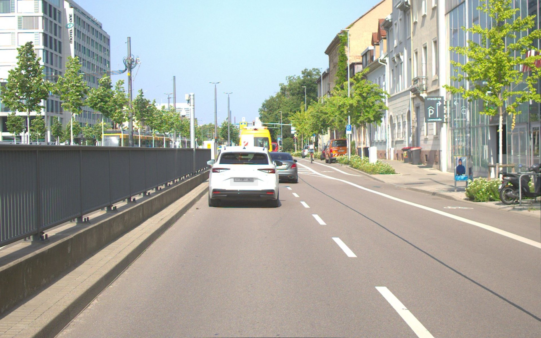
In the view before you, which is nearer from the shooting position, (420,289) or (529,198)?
(420,289)

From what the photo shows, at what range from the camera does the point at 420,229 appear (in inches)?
734

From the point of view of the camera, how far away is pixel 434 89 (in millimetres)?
60965

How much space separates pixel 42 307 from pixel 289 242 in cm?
771

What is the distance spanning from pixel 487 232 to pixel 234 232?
4.70 m

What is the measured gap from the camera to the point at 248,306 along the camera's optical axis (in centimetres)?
921

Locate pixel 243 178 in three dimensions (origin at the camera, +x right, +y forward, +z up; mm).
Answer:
(-628, 24014, -319)

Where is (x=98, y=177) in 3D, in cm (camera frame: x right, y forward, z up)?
(-234, 1332, -17)

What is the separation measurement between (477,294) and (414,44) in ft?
203

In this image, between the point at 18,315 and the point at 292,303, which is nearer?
the point at 18,315

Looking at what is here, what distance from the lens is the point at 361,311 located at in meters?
8.94

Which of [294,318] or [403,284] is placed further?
[403,284]

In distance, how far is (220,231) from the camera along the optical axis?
57.5ft

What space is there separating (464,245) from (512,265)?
2.75 m

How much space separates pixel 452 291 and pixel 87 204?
4824mm

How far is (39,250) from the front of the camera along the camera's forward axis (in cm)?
937

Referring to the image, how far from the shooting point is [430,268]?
1244cm

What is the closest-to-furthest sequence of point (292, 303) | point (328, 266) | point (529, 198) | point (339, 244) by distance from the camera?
point (292, 303) → point (328, 266) → point (339, 244) → point (529, 198)

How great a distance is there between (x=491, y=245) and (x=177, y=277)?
6.28 metres

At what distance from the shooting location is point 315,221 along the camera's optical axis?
19945 mm

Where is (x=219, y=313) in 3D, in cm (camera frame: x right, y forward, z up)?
(-46, 896, -136)

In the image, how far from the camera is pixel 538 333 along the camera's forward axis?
26.0ft

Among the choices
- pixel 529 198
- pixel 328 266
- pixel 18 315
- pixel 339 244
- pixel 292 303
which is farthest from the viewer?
pixel 529 198
